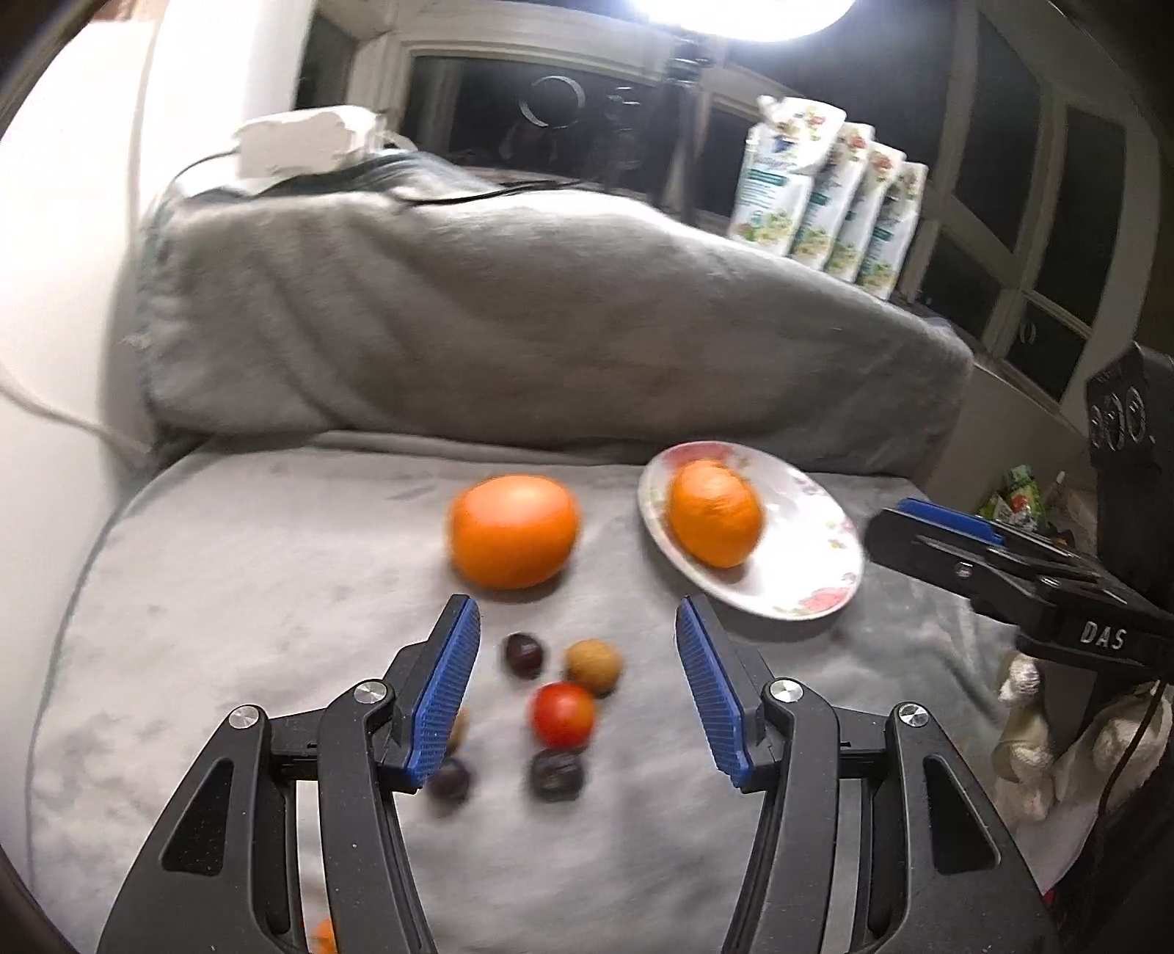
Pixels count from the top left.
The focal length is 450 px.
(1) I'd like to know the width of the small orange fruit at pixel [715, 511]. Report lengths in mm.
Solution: The true width of the small orange fruit at pixel [715, 511] is 66 mm.
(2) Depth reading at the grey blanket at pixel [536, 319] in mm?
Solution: From where the picture was taken, the grey blanket at pixel [536, 319] is about 280 mm away.
